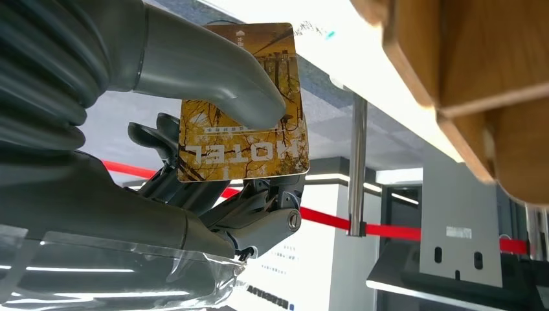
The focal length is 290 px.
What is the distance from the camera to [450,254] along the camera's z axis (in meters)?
0.81

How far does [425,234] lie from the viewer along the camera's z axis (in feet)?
2.86

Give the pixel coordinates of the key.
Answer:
(243, 156)

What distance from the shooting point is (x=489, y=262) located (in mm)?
754

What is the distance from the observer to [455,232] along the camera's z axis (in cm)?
82.5

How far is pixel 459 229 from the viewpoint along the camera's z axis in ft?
2.70

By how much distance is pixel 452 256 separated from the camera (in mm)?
807

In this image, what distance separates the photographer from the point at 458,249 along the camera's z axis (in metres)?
0.81
